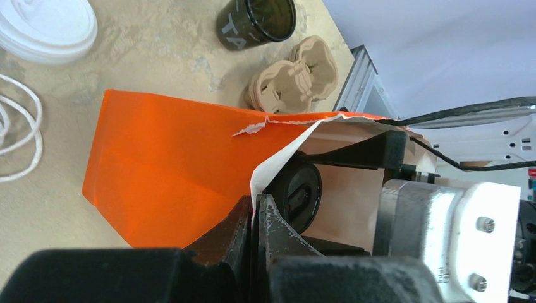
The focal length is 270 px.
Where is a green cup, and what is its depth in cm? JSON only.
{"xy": [255, 22], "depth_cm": 33.4}
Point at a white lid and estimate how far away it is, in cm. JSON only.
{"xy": [47, 26], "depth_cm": 25.0}
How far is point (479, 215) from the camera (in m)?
0.091
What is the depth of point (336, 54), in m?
0.633
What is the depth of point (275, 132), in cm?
15.2
